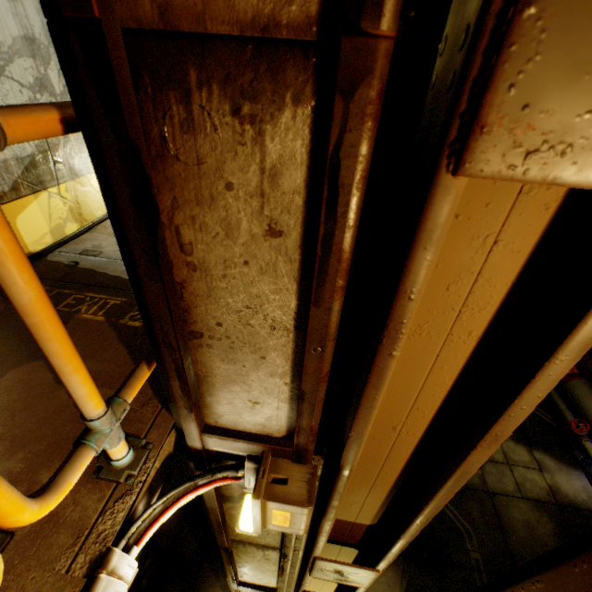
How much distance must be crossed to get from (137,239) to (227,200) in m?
0.26

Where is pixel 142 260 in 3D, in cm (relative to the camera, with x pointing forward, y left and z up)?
(80, 41, 10)

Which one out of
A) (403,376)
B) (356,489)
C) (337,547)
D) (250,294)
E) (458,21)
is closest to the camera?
(458,21)

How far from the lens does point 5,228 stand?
682 mm

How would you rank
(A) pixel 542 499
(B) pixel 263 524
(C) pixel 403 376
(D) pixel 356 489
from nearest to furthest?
1. (C) pixel 403 376
2. (B) pixel 263 524
3. (D) pixel 356 489
4. (A) pixel 542 499

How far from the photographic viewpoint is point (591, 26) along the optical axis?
408 mm

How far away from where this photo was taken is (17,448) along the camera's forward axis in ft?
4.44

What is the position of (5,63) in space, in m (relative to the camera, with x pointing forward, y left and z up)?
(2.28, 2.24, 1.79)

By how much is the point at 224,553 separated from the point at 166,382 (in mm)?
2081

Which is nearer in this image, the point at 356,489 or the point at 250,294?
the point at 250,294

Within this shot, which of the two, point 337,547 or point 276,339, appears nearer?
point 276,339

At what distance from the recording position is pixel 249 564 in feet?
8.93

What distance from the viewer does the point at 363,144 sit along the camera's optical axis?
1.85 ft

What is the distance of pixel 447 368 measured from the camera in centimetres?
107

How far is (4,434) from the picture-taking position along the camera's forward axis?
4.59 feet

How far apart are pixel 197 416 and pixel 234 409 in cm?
16

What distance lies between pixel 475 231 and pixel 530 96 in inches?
14.2

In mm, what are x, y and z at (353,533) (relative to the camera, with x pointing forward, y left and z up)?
(2137, -417, -1713)

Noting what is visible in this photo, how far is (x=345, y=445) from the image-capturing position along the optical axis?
1156mm

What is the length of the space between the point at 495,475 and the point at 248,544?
7.48 m

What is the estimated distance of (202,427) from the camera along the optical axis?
4.35 feet

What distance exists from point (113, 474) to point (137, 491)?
0.13 meters
